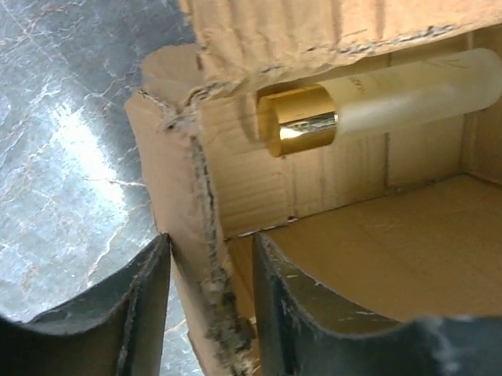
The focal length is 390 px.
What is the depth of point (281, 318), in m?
0.086
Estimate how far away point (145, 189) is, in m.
0.280
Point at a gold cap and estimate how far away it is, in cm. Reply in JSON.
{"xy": [299, 118], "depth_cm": 23.2}
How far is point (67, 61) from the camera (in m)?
0.237
